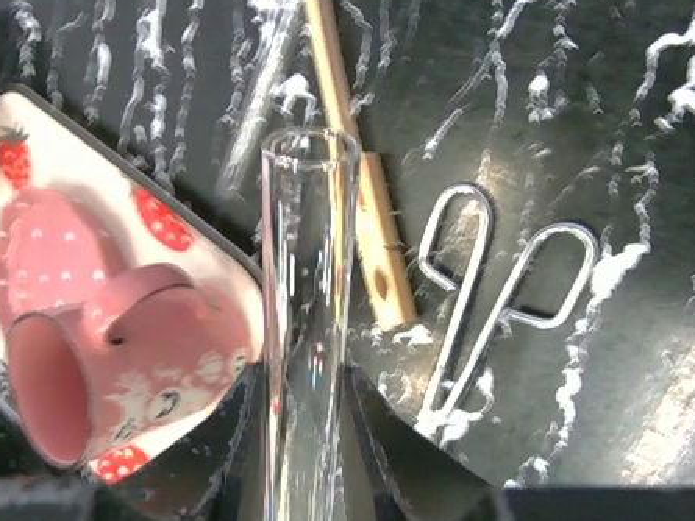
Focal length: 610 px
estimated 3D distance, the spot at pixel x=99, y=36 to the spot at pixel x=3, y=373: 36.8 cm
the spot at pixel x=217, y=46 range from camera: 37.4 cm
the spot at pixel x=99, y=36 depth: 43.9 cm
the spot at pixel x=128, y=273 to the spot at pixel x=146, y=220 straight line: 14.8 cm
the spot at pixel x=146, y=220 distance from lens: 43.1 cm
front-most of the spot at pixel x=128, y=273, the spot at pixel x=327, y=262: the spot at pixel x=327, y=262
